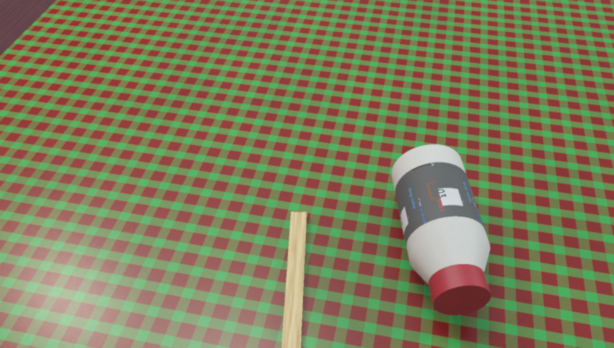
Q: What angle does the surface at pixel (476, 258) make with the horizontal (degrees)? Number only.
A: 44
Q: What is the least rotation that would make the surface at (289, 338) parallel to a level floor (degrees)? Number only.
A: 0
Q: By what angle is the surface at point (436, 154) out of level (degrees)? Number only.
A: 3
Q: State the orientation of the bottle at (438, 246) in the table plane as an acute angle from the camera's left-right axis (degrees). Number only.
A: 87
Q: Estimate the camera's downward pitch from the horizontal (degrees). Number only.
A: 47
